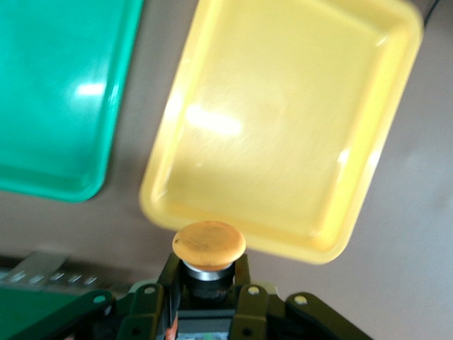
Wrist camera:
Which side of the image would the yellow button move toward on its way to the yellow tray at x=288, y=86, the left or the right?

Right

If the yellow tray at x=288, y=86 were picked up and set down at the green tray at x=66, y=49, which way would it have moved across the image: left or right?

Left

Direction in the image for moving the green tray at x=66, y=49 to the yellow button? Answer up or down.

Down

